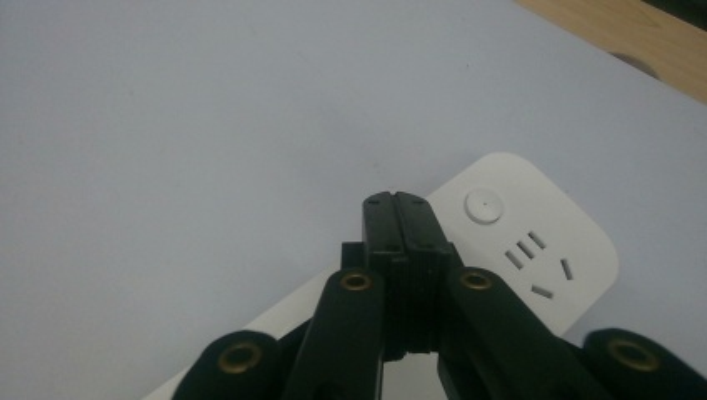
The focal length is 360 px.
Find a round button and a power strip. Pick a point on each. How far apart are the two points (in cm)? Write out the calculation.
Round button: at (482, 204), depth ≈ 14.0 cm
Power strip: at (521, 232), depth ≈ 13.7 cm
Gap in the image plane ≈ 1.7 cm
Depth gap = 14.0 − 13.7 = 0.3 cm
Distance = √(gap in the image plane² + depth gap²) = √(1.7² + 0.3²) = 1.7 cm
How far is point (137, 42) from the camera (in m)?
0.214
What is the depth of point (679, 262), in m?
0.167
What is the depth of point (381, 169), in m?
0.183
